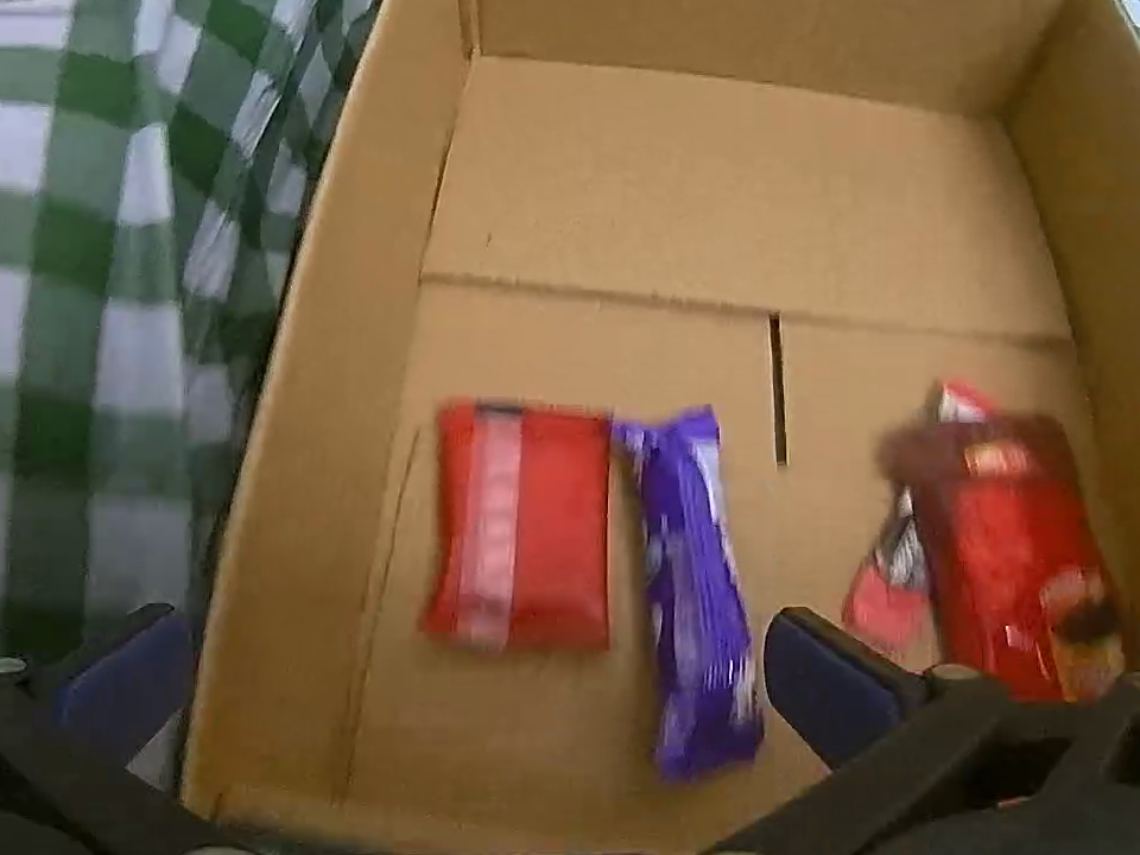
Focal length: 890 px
An arrow drawn on the photo from the red pouch to the purple bar points which way horizontally, right or left? Answer in JSON.
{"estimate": "left"}
If the photo were mistakenly rotated 180 degrees and then flipped top-to-bottom, which side of centre would the red pouch be on, left or right? Answer in JSON.
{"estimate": "left"}
Is pulling the red packet near column 520, row 527 to the right in the photo a way to move it away from the purple bar? Answer in JSON.
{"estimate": "no"}
